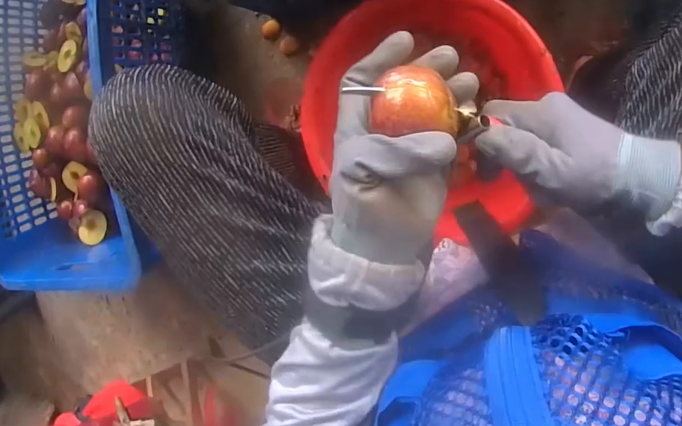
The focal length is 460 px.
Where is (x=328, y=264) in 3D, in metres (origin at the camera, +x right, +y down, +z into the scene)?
(-0.008, 0.030, 0.267)

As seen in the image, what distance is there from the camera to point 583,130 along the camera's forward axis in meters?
0.246

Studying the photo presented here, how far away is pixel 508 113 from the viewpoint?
0.261 meters

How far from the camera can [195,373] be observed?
0.896m

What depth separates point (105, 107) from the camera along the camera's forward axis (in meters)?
0.309

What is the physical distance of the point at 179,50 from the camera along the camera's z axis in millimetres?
671

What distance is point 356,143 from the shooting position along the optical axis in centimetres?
24.1

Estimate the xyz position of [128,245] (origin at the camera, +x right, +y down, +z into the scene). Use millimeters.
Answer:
(-258, 44, 507)

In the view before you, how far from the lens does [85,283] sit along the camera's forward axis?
1.843 feet

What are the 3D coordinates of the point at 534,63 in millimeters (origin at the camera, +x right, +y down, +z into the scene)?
(203, -161, 440)

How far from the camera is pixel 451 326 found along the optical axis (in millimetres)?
335

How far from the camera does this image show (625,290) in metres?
0.316
